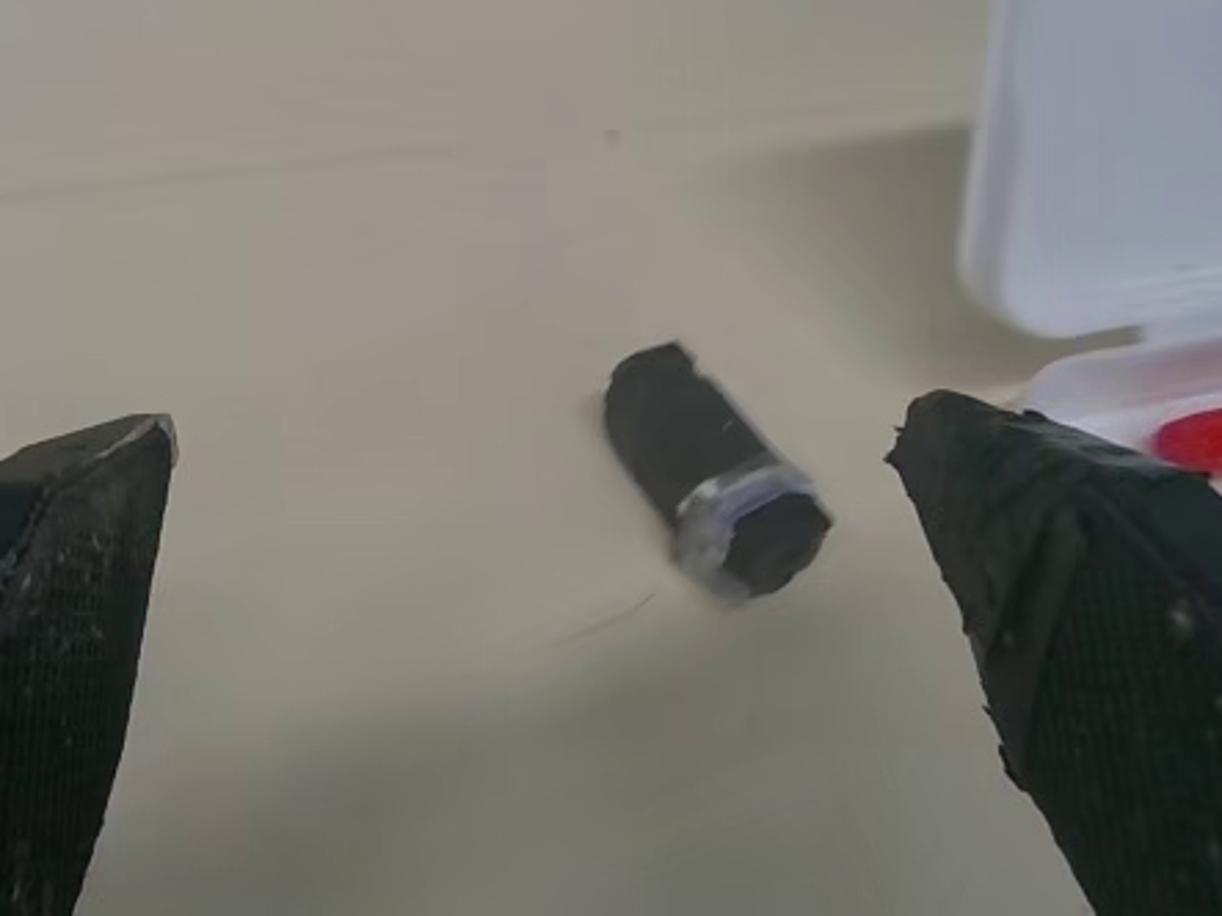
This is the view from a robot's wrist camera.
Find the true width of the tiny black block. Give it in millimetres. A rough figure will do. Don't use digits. twenty millimetres
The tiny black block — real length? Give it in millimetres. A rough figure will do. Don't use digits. forty-one millimetres
